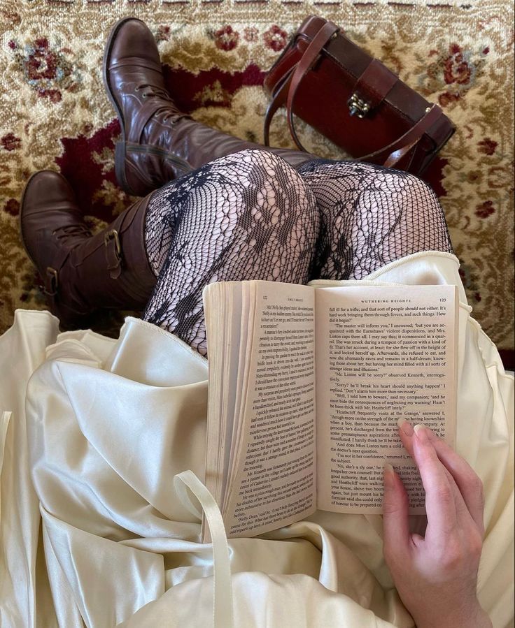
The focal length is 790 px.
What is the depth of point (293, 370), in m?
0.632
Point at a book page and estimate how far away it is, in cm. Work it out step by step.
Location: (276, 415)
Edge pixels: (264, 531), (289, 286)
Size in the image = √((289 - 264)² + (531 - 286)²) = 246 px
Real size ≈ 19.6 cm
Distance = focal length × real size / size in the image = 790 × 19.6 / 246 = 62.9 cm
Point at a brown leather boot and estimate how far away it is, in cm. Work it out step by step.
Location: (158, 118)
Edge pixels: (106, 49), (198, 166)
Size in the image = √((198 - 106)² + (166 - 49)²) = 149 px
Real size ≈ 16.5 cm
Distance = focal length × real size / size in the image = 790 × 16.5 / 149 = 87.5 cm
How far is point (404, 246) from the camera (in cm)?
69.8
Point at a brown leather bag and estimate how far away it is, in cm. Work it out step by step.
Location: (353, 100)
Edge pixels: (280, 56), (437, 151)
Size in the image = √((437 - 280)² + (151 - 56)²) = 184 px
Real size ≈ 19.5 cm
Distance = focal length × real size / size in the image = 790 × 19.5 / 184 = 83.7 cm
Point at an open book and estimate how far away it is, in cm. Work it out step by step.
Location: (321, 394)
Edge pixels: (210, 488), (453, 287)
Size in the image = √((453 - 210)² + (488 - 287)²) = 315 px
Real size ≈ 25.8 cm
Distance = focal length × real size / size in the image = 790 × 25.8 / 315 = 64.7 cm
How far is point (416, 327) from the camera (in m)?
0.645
